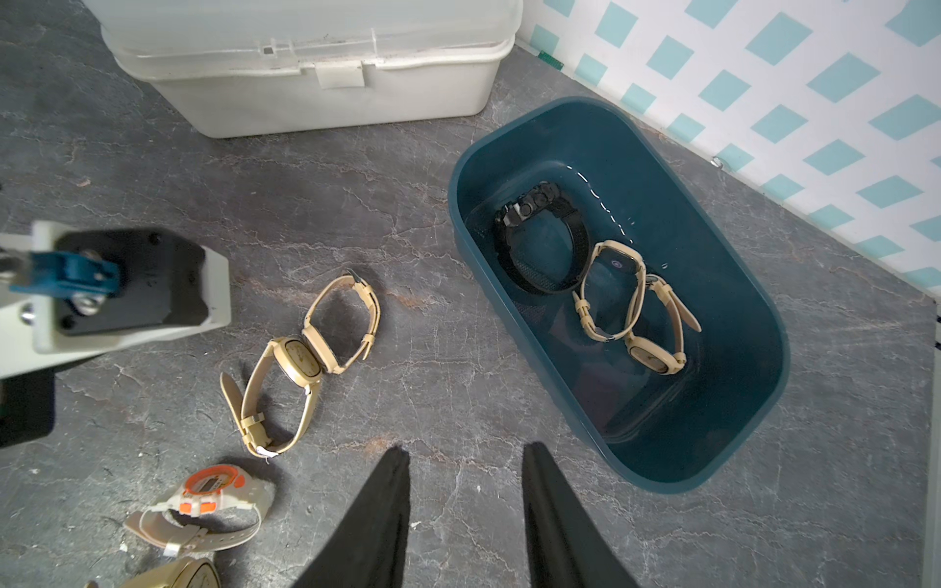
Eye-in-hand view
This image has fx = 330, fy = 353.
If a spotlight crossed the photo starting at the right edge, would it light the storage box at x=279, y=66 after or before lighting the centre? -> after
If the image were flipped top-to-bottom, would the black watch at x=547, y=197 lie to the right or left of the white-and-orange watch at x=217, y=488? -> right
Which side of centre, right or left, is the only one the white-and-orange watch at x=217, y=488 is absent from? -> right
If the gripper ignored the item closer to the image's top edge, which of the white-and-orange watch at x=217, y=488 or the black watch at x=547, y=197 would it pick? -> the white-and-orange watch
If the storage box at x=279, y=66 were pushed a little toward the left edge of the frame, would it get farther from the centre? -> yes
